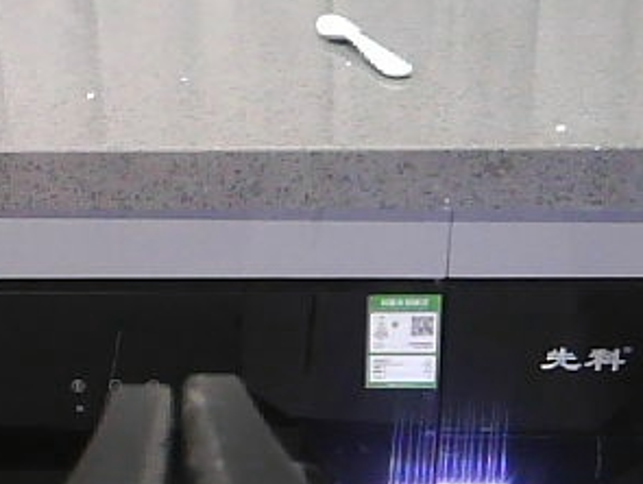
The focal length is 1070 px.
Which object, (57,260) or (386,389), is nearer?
(57,260)

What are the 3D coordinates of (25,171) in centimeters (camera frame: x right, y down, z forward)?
(-17.3, -4.1, 61.9)

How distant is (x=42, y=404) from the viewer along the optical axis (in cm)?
69.3

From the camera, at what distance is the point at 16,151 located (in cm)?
61.5

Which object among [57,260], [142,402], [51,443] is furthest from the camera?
[51,443]

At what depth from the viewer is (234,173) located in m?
0.630

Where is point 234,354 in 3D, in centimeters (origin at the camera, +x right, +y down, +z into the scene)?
(-5.5, 7.1, 69.0)

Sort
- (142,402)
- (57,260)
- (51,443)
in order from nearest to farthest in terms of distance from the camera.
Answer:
1. (142,402)
2. (57,260)
3. (51,443)

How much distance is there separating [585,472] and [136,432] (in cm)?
67.9

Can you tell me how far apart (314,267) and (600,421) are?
210mm

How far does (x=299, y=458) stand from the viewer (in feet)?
2.380

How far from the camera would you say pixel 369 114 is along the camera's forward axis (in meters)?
0.690

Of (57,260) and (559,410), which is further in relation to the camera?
(559,410)

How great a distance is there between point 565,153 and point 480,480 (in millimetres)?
232

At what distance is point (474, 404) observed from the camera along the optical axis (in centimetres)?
71.7

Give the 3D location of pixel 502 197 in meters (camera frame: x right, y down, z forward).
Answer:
(0.102, -0.026, 0.648)

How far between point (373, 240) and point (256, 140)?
0.093m

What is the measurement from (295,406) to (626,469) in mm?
216

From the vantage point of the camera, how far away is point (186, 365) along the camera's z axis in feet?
2.264

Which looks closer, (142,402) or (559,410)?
(142,402)

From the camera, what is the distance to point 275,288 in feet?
2.210

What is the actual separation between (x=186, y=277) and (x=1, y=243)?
0.115 metres

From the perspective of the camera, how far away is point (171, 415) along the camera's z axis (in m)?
0.108
